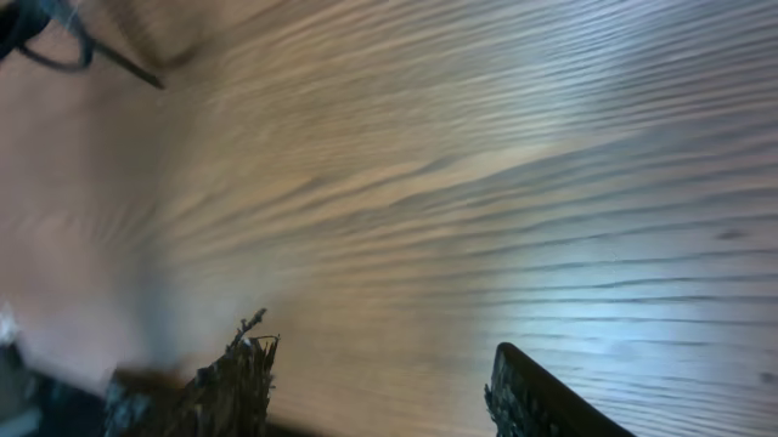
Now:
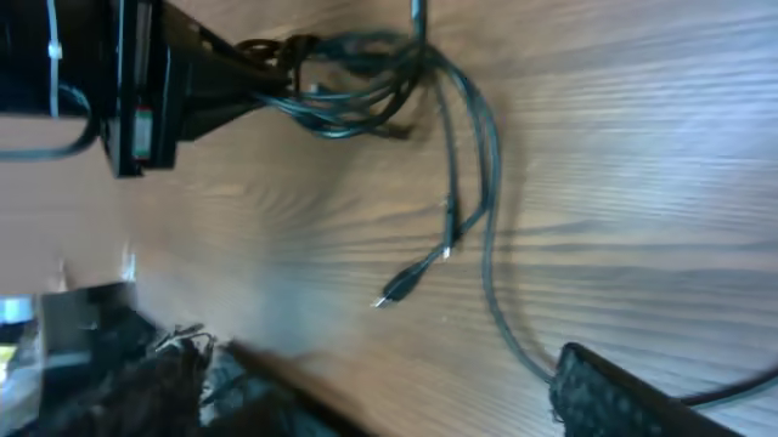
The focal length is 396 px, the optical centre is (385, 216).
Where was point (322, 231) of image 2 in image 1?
[144, 242]
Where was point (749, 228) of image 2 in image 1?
[418, 156]
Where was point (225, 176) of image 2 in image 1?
[48, 210]
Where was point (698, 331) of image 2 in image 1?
[417, 255]
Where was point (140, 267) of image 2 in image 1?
[19, 322]
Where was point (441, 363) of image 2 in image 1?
[271, 337]
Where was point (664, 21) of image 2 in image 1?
out of view
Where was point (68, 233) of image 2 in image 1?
out of view
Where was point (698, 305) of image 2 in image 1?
[410, 232]
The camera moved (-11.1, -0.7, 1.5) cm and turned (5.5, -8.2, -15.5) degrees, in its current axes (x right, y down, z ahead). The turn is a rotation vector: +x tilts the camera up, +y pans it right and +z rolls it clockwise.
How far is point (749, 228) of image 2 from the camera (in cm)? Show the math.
In image 1: (418, 156)
Lens distortion: small
With the camera's turn undone = (418, 156) rotated by (-5.5, 8.2, 15.5) degrees = (485, 212)
Disparity in x = 485 - 749 = -264 px
Pixels from centre = 485 - 385 = 100 px
Depth = (focal length · move right - pixels from centre · move ahead) / disparity = (396 · (-11.1) - 100 · 1.5) / (-264) = (-4395.6 - 150) / (-264) = -4545.6 / (-264) = 17.2 cm
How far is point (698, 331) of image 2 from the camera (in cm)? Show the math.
In image 1: (417, 255)
Lens distortion: small
With the camera's turn undone = (417, 255) rotated by (-5.5, 8.2, 15.5) degrees = (458, 310)
Disparity in x = 458 - 698 = -240 px
Pixels from centre = 458 - 385 = 73 px
Depth = (focal length · move right - pixels from centre · move ahead) / disparity = (396 · (-11.1) - 73 · 1.5) / (-240) = (-4395.6 - 109.5) / (-240) = -4505.1 / (-240) = 18.8 cm
